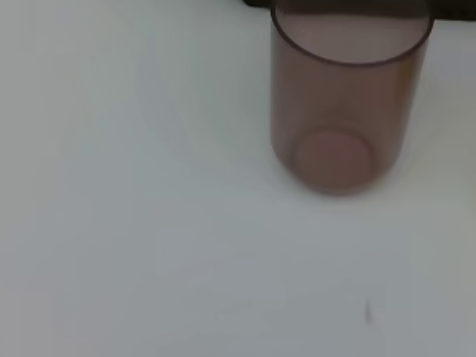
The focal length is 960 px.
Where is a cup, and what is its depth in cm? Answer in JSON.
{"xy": [351, 74], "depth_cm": 38.0}
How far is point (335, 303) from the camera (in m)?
0.418
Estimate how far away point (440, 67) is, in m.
0.514
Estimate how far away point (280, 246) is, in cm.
43.7
